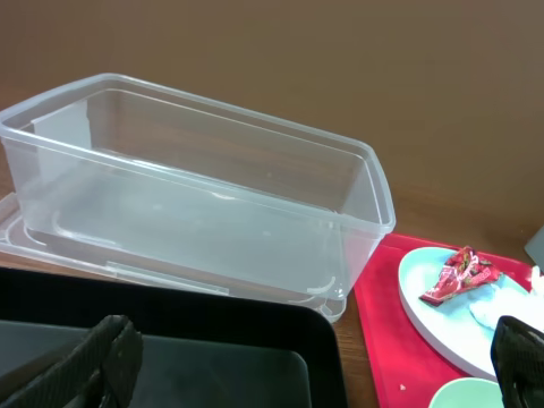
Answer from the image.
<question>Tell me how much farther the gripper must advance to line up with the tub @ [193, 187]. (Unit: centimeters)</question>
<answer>About 17.5 centimeters.</answer>
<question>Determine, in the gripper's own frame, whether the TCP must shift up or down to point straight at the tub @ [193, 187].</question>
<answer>In the gripper frame, the vertical direction toward the tub @ [193, 187] is down.</answer>
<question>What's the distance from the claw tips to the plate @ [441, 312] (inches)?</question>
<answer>Close to 12.8 inches.</answer>
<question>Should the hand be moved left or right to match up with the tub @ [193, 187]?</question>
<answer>Left.</answer>
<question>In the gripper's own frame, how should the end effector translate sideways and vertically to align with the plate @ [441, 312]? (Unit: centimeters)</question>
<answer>Shift 13.1 centimeters to the right and 19.7 centimeters down.</answer>
